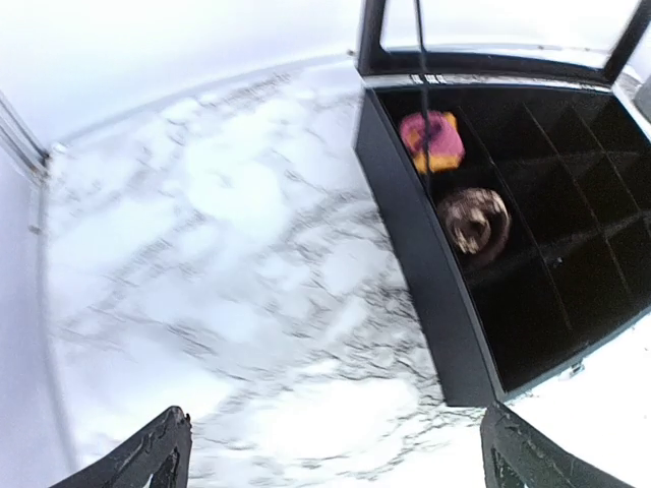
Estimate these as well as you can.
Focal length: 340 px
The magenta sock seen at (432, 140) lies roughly 19.8 centimeters from the fingertips.
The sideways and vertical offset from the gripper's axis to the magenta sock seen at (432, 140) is 6.9 centimeters right and 6.3 centimeters up.
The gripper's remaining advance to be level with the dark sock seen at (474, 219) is 12.4 centimeters.
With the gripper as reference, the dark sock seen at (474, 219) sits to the right.
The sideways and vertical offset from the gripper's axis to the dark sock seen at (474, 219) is 8.5 centimeters right and 2.3 centimeters up.
